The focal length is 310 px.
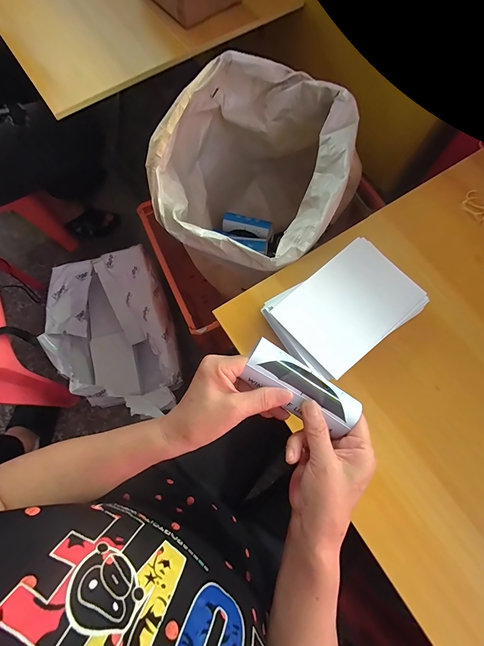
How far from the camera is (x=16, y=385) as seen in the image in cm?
73.7

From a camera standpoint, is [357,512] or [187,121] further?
[187,121]

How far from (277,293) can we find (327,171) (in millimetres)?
253

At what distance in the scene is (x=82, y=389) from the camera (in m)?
0.745

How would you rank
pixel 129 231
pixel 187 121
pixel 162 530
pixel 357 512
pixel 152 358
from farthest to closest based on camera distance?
1. pixel 129 231
2. pixel 152 358
3. pixel 187 121
4. pixel 357 512
5. pixel 162 530

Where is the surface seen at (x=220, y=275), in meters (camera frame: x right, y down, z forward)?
(-0.045, -0.097, 0.633)

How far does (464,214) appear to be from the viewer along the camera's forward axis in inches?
19.67

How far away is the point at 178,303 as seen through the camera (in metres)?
0.748

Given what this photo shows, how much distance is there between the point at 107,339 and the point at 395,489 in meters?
0.829

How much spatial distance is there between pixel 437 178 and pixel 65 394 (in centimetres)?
99.6

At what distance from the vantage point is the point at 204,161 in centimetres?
72.4

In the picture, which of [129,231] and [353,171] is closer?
[353,171]

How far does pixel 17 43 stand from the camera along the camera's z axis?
75.9cm

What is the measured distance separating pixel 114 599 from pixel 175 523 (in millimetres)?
122

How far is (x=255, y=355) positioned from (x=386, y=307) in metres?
0.224

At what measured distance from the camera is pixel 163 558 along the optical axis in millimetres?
245

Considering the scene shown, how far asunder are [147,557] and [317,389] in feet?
0.643

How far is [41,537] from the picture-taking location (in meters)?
0.209

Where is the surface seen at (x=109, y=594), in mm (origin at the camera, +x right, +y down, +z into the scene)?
(-85, 173, 196)

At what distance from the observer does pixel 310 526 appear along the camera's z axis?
0.263 m

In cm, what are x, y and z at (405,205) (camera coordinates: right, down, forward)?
(27.0, -19.4, 50.6)

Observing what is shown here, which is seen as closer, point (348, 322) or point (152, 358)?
point (348, 322)

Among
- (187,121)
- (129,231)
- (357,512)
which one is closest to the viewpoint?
(357,512)
